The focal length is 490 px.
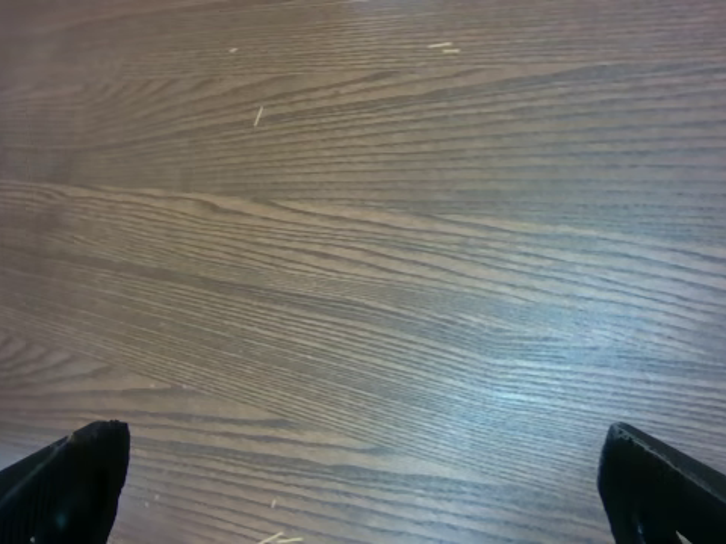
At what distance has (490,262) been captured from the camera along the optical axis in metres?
0.33

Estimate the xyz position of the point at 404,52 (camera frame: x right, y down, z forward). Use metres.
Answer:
(0.034, -0.181, 0.401)

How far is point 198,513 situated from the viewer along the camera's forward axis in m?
0.35

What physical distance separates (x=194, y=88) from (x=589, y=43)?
1.159 feet

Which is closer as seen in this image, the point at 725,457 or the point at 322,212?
the point at 725,457

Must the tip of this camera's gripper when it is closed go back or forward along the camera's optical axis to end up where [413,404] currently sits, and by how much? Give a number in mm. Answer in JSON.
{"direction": "forward", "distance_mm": 227}

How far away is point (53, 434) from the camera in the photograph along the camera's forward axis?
424mm

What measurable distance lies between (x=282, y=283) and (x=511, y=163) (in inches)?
7.54

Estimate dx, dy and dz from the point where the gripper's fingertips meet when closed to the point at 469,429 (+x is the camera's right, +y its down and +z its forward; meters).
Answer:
(0.067, 0.064, 0.210)

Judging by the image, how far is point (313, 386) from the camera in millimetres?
350

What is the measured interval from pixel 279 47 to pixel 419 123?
0.564 feet

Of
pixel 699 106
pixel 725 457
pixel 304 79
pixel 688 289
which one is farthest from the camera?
pixel 304 79

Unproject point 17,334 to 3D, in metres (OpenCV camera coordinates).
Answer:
(-0.339, 0.062, 0.475)

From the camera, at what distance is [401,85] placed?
393mm

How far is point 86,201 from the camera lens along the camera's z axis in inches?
19.31

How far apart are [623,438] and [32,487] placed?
9.5 centimetres

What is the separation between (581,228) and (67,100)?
559mm

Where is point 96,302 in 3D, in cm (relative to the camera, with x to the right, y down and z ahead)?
(-24.6, 2.9, 44.8)

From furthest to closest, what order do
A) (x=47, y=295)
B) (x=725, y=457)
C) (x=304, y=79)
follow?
1. (x=47, y=295)
2. (x=304, y=79)
3. (x=725, y=457)

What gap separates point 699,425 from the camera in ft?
0.87

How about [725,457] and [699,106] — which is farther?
[699,106]

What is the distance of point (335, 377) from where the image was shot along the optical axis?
1.135ft

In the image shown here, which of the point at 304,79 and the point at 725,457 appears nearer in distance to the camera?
the point at 725,457

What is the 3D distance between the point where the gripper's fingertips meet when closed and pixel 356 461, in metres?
0.25

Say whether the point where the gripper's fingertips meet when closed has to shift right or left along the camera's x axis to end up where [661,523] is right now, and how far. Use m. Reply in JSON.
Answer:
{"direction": "right", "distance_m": 0.049}

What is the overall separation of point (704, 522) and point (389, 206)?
31.3 cm

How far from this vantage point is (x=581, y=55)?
346mm
